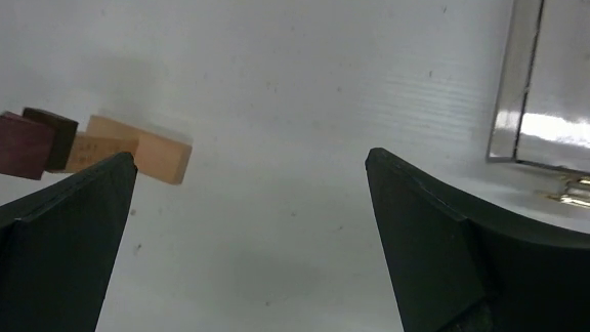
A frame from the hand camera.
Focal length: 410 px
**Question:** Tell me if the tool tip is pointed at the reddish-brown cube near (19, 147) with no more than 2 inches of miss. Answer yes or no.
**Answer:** no

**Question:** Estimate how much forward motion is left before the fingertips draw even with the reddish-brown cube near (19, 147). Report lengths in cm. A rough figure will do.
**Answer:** 4

